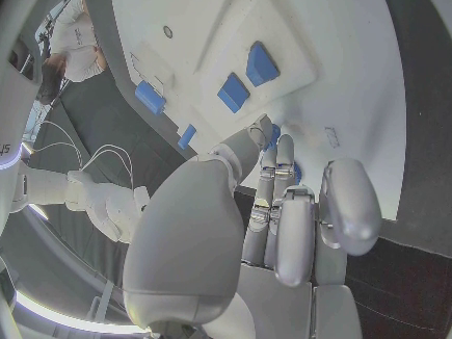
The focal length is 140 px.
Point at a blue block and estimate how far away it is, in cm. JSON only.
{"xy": [261, 69], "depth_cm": 7.5}
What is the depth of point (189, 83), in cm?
15.9
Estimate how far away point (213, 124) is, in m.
0.203
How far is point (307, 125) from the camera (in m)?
0.110
